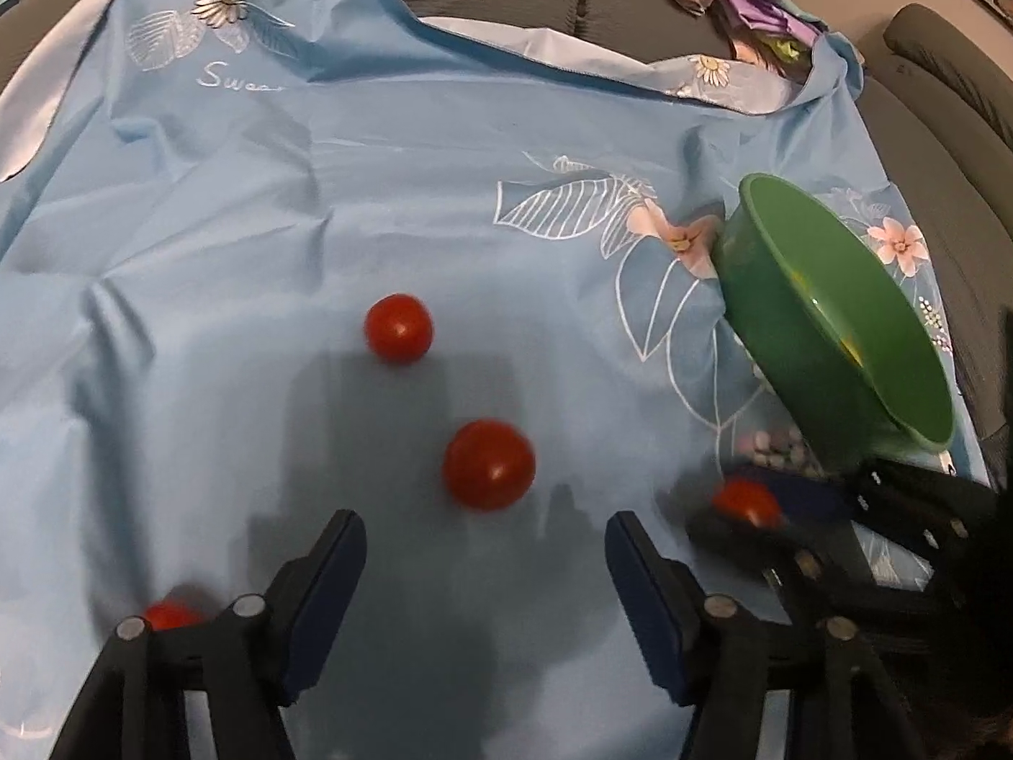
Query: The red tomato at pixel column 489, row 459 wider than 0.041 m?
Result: no
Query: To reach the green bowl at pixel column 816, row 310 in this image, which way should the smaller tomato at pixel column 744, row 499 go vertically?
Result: up
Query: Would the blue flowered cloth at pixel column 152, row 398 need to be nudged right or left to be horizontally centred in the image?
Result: right
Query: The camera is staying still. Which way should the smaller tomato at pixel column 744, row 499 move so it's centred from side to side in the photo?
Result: left
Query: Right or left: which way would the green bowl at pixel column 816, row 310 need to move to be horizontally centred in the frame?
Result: left
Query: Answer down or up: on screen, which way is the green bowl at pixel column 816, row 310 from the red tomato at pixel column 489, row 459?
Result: up
